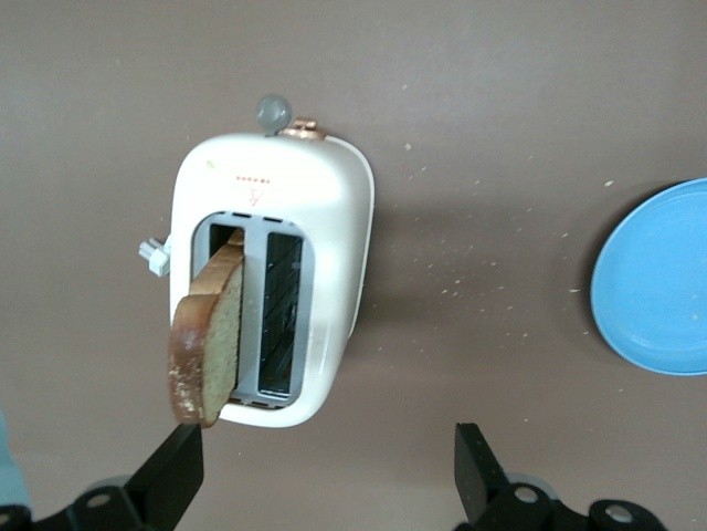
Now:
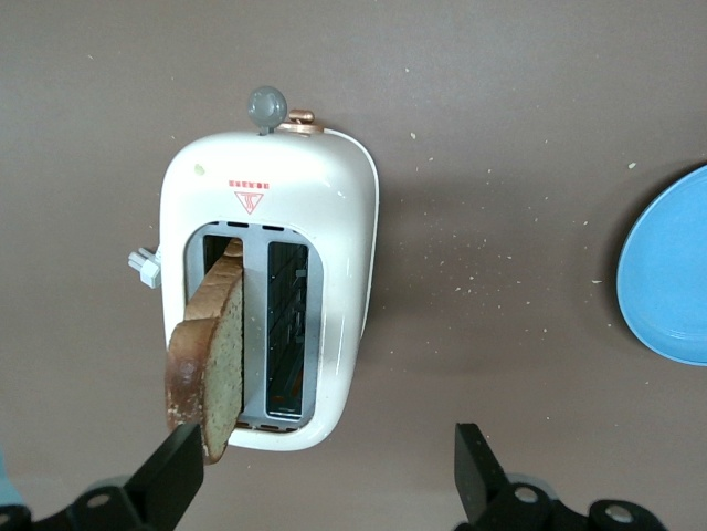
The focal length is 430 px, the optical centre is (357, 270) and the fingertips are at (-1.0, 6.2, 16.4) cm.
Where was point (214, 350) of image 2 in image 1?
[213, 322]
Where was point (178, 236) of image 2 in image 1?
[187, 223]
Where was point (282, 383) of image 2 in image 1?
[274, 366]
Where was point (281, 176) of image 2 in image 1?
[283, 174]
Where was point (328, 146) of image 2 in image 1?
[328, 150]
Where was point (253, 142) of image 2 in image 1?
[260, 142]
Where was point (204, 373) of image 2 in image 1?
[204, 341]
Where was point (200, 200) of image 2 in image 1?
[209, 191]
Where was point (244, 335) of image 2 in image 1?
[241, 317]
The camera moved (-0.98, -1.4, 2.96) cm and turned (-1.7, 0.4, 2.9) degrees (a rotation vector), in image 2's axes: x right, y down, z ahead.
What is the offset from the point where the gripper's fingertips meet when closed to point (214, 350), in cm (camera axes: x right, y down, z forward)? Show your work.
Same point in image 1: (213, 322)
Lens distortion: small
Without the rotation = (213, 322) rotated by (1.7, -0.4, -2.9) degrees = (213, 316)
Parallax in y = 316 - 350 = -34 px
Pixels from centre = 316 - 270 = 46 px
Depth = (focal length * move down - pixels from centre * move ahead) / parallax = (430 * (-1.4) - 46 * 2.96) / (-34) = (-602 - 136.16) / (-34) = -738.16 / (-34) = 21.7 cm
Right of the camera = (x - centre x) * depth / focal length = (214 - 357) * 21.7 / 430 = -7.2 cm
Down from the camera = (y - centre y) * depth / focal length = (350 - 270) * 21.7 / 430 = 4.0 cm
Offset = (right, down, depth) - fingertips = (-7.2, 4.0, 21.7) - (-1.0, 6.2, 16.4) = (-6.2, -2.2, 5.3) cm
Between the fingers? no
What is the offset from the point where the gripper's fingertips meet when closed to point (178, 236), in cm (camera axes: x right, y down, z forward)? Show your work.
Same point in image 1: (187, 223)
Lens distortion: small
Without the rotation = (187, 223) rotated by (1.7, -0.4, -2.9) degrees = (180, 219)
Parallax in y = 219 - 236 = -17 px
Pixels from centre = 219 - 270 = -51 px
Depth = (focal length * move down - pixels from centre * move ahead) / parallax = (430 * (-1.4) - (-51) * 2.96) / (-17) = (-602 - (-150.96)) / (-17) = -451.04 / (-17) = 26.5 cm
Right of the camera = (x - centre x) * depth / focal length = (178 - 357) * 26.5 / 430 = -11.0 cm
Down from the camera = (y - centre y) * depth / focal length = (236 - 270) * 26.5 / 430 = -2.1 cm
Offset = (right, down, depth) - fingertips = (-11.0, -2.1, 26.5) - (-1.0, 6.2, 16.4) = (-10.0, -8.3, 10.1) cm
Between the fingers? no
